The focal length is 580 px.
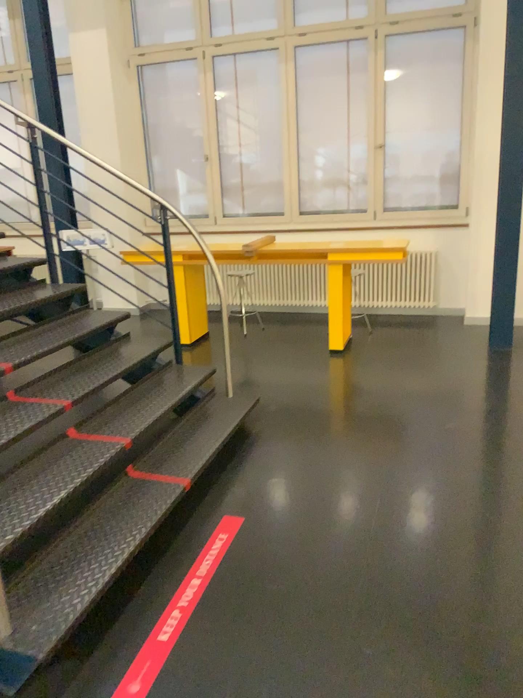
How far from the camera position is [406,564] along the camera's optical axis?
7.29 ft

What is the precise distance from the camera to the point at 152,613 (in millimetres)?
2041

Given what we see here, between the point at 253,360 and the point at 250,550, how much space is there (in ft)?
7.95

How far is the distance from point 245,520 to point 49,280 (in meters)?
2.11

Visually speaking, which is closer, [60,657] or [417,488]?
[60,657]

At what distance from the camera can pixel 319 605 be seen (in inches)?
80.4

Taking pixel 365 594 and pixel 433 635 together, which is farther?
pixel 365 594

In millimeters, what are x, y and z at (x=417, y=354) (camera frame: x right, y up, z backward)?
(1267, -106, -4680)

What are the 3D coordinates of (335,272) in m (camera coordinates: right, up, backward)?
(0.61, 0.56, -4.73)

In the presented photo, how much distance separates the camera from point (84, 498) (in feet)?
8.07

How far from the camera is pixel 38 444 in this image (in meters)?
2.47

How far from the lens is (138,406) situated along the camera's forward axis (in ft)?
10.1

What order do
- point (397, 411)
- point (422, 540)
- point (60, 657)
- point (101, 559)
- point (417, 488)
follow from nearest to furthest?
point (60, 657)
point (101, 559)
point (422, 540)
point (417, 488)
point (397, 411)

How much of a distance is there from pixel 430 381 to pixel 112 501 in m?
2.48

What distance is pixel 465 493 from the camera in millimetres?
2670

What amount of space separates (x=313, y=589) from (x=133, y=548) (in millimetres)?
684

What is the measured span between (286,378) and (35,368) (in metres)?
1.89

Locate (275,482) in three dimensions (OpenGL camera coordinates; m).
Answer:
(0.07, -0.70, -2.88)

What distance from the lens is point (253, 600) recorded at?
2.09 m

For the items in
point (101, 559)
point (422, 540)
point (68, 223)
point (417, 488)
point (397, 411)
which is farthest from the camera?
point (68, 223)

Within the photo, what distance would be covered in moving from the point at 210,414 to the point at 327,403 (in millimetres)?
868

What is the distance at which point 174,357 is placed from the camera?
3.77 m

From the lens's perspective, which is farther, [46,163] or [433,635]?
[46,163]
